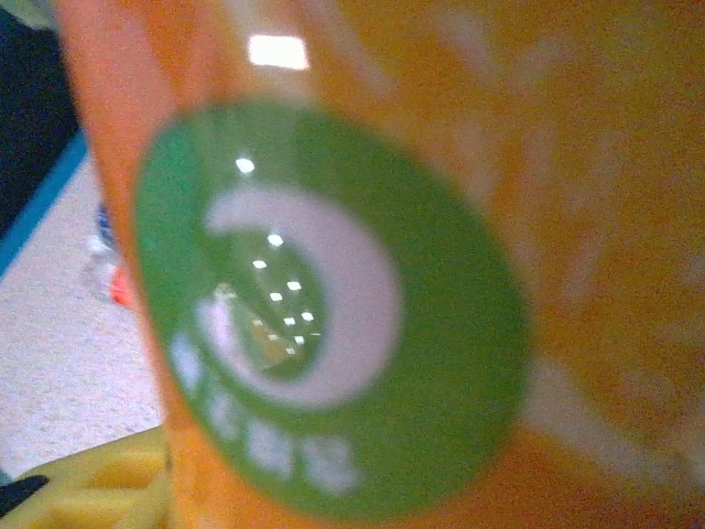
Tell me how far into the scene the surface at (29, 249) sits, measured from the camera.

About 54 centimeters.

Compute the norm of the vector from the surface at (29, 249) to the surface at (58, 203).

7 centimeters or so.

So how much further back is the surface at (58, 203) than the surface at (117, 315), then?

Roughly 13 centimeters farther from the camera.

